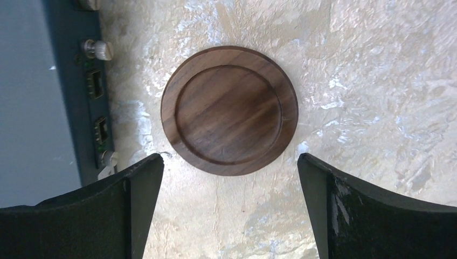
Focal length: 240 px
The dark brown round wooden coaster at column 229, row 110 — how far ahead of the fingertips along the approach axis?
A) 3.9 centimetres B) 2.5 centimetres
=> B)
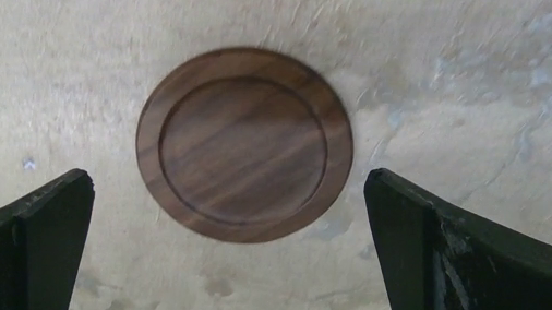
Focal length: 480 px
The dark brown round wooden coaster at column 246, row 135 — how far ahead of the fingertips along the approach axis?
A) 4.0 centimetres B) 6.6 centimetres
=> A)
